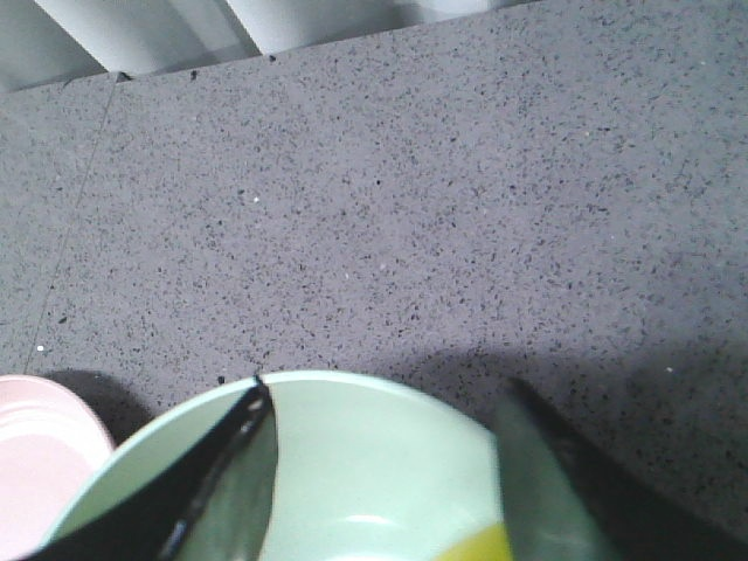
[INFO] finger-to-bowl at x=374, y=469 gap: 118 millimetres
